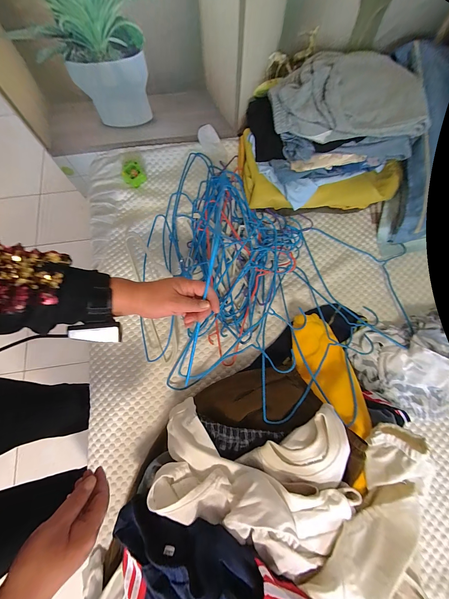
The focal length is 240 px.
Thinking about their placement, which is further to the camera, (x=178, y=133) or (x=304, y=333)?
(x=178, y=133)

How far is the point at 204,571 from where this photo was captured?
33.0 centimetres

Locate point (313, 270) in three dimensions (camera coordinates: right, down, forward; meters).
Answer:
(0.263, -0.086, 0.703)

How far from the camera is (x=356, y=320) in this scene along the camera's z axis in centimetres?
64.3

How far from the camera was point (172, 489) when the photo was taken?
1.382ft

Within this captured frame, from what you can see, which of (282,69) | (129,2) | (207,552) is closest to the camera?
(207,552)

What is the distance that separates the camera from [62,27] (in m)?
0.49

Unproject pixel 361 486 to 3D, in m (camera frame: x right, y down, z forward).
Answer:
(0.285, 0.387, 0.493)

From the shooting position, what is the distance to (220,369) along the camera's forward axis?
62.5 centimetres

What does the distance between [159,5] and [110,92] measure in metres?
0.22

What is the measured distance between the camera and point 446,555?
51.8 cm

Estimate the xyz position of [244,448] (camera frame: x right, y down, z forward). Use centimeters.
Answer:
(3.8, 28.0, 44.6)

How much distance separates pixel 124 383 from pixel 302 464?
1.465ft

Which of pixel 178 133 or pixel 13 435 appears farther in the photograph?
pixel 178 133

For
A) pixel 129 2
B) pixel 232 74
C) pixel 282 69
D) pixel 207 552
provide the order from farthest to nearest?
pixel 232 74 > pixel 282 69 > pixel 129 2 > pixel 207 552

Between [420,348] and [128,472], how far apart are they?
2.457 feet

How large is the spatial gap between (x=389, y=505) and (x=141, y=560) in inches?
17.56

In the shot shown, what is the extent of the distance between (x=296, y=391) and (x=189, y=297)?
31.2cm

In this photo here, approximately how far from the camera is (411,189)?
60.8 cm

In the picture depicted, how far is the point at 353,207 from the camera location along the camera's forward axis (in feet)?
2.35

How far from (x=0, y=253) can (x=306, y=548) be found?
2.036 ft

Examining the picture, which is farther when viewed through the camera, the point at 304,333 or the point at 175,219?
the point at 175,219

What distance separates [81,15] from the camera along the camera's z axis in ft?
1.56
